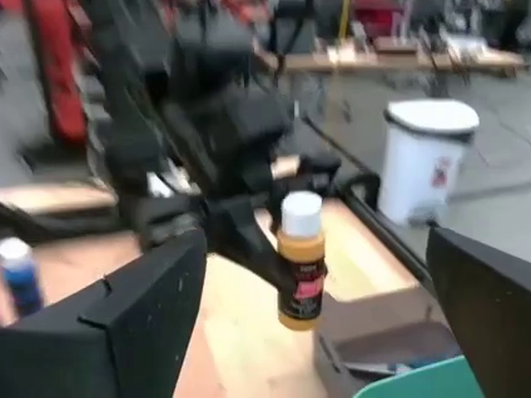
Q1. Told to pick the object farther left in the photo, which should the robot choose: the blue bottle located at (14,253) or the yellow bottle located at (301,235)?
A1. The blue bottle

Q2. If you packed items into a bag while scanning the picture left to right, would the yellow bottle located at (301,235) go in after the blue bottle located at (14,253)?
A2. Yes

Q3. A helper must lay a rope straight from the camera to one object. Which requires the shortest rope, the blue bottle located at (14,253) or the white cap located at (303,202)?
A3. The white cap

